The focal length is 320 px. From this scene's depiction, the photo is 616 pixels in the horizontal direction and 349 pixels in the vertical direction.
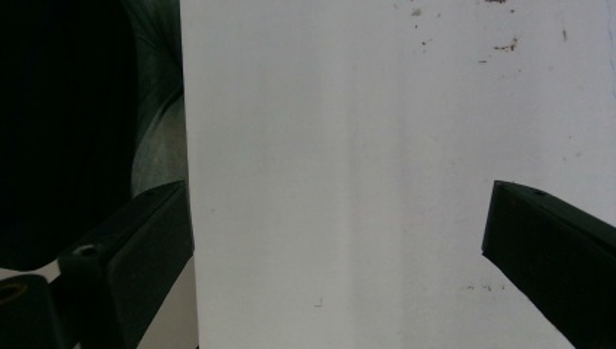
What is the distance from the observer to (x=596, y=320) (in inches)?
2.38

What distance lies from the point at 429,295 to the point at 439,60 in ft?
0.541

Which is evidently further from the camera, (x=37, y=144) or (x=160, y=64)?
(x=160, y=64)

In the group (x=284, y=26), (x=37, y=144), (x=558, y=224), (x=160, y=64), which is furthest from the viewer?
(x=160, y=64)

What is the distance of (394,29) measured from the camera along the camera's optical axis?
0.740 ft

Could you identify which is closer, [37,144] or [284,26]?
[284,26]

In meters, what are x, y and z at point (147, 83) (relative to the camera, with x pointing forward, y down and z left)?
(0.398, -0.116, 0.202)

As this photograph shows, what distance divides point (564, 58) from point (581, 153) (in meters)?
0.063

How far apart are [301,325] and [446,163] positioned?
0.158 metres

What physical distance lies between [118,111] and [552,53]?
0.401 metres

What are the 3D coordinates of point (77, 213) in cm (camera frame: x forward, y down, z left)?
(33.9, 4.1, 24.8)

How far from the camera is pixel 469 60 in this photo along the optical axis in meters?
0.216

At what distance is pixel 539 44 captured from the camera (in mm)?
208

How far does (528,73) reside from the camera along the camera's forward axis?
0.209 metres

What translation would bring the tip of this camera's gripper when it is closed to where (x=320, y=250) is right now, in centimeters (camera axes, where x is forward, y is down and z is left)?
(12.2, 4.8, -0.1)

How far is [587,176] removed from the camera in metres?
0.202

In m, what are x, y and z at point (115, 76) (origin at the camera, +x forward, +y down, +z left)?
(0.348, -0.110, 0.213)

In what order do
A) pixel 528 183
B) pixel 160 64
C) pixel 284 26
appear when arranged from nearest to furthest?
pixel 528 183, pixel 284 26, pixel 160 64

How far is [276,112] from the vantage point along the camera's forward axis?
24.1 cm

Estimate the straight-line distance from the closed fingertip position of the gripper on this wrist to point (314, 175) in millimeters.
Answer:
124

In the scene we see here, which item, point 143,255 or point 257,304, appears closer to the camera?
point 143,255

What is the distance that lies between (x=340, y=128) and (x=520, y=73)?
0.412 feet

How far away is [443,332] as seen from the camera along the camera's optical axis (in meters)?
0.218

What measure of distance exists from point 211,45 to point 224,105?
0.050 m

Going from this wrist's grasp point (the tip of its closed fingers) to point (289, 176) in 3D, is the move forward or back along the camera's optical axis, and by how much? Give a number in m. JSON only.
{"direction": "forward", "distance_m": 0.127}

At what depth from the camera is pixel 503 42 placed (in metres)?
0.212

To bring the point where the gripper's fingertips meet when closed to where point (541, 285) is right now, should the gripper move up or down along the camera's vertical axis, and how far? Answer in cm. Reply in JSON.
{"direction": "down", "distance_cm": 1.8}
